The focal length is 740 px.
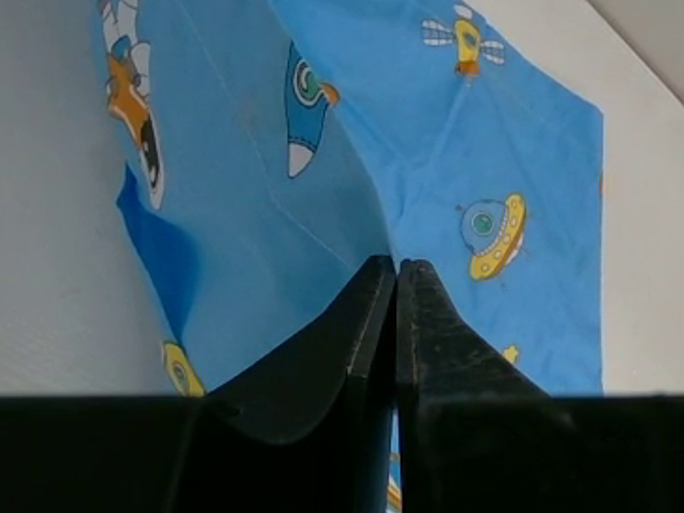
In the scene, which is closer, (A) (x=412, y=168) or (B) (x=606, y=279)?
(A) (x=412, y=168)

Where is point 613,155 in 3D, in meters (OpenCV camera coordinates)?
(0.187, -0.070, 0.488)

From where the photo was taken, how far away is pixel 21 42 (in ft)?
0.980

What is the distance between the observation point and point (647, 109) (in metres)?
0.512

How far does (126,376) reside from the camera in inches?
12.54

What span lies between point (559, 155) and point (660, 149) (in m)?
0.127

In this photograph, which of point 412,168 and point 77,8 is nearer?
point 77,8

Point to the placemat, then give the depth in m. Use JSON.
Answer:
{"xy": [382, 87], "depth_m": 0.376}

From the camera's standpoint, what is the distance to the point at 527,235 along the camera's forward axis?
0.424 meters

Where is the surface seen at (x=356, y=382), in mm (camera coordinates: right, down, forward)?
(2, 15, 88)

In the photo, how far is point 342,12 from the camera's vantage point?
14.46 inches

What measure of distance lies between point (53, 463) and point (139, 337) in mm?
296

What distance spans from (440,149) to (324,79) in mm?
78

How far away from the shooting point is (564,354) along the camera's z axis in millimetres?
436

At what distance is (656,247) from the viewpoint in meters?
0.508

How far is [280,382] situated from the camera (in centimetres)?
8.6

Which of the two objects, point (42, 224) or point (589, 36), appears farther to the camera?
point (589, 36)

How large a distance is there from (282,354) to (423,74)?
0.318 meters
